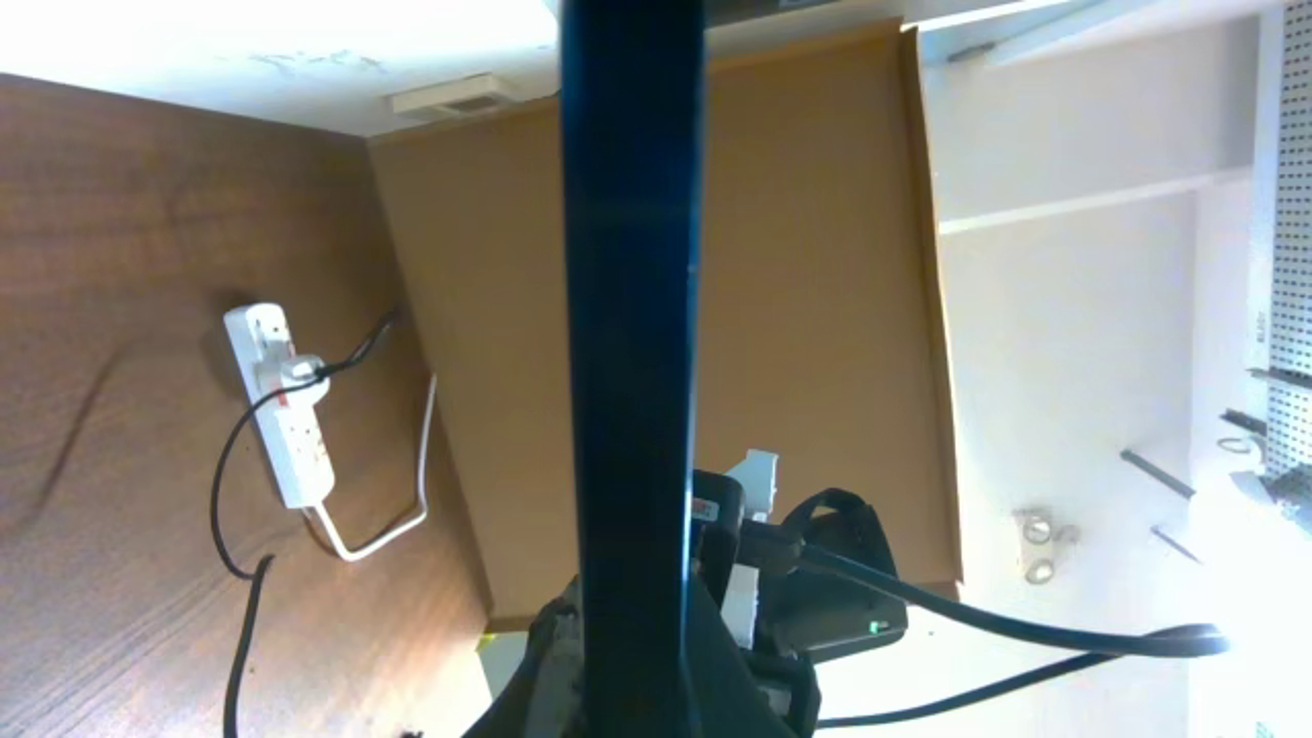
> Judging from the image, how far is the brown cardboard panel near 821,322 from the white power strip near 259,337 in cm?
70.3
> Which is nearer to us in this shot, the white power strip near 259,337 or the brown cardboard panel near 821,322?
white power strip
